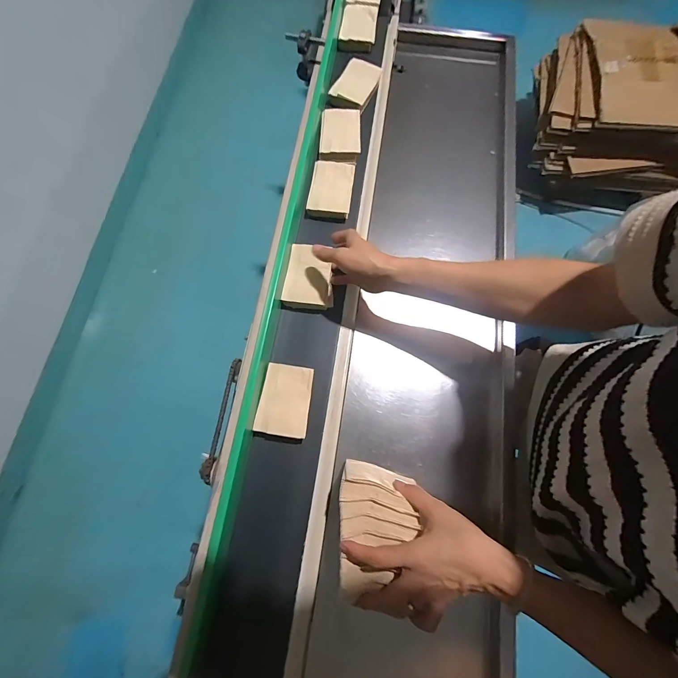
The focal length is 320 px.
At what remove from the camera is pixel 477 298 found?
39.1cm

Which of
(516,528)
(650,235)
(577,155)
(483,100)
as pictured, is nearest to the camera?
(650,235)

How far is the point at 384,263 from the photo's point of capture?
417 mm

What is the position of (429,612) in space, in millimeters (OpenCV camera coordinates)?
(95, 287, 339)

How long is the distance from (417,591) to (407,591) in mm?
11

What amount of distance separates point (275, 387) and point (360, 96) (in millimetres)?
583

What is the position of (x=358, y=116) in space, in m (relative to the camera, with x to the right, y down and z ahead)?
(0.036, -0.427, 0.619)

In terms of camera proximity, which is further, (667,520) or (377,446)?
(377,446)

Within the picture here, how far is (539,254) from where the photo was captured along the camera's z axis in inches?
62.17

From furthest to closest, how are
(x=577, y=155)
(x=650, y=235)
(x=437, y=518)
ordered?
(x=577, y=155), (x=437, y=518), (x=650, y=235)

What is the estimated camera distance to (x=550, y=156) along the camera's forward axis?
132.2cm

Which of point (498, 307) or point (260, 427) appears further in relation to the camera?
point (260, 427)

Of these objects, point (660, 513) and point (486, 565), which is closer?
point (660, 513)

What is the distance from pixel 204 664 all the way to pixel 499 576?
36.8 cm

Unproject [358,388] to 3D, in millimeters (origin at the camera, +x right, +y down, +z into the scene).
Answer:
(29, 77, 499)

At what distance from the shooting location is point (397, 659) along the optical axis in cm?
47.2

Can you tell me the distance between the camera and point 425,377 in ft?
1.63

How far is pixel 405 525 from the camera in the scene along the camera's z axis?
382mm

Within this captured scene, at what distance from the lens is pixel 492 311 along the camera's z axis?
39.3cm

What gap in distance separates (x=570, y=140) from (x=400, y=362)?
1.35 m

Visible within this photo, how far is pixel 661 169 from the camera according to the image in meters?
1.25

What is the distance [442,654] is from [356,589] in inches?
11.03

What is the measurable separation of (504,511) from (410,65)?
0.92m
